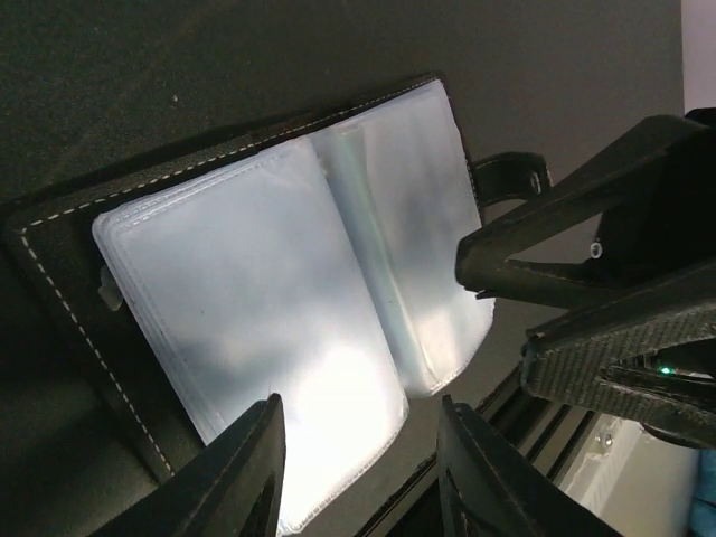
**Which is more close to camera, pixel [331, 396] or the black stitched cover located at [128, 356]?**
Closer: the black stitched cover located at [128, 356]

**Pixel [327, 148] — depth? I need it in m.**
I'd estimate 0.127 m.

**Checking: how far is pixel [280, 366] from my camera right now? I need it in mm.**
Roughly 115 mm.

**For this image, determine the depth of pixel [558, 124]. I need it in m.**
Looks like 0.264 m.

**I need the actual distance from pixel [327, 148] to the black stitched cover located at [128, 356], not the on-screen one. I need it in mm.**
Roughly 75 mm.

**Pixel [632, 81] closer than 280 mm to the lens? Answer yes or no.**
no

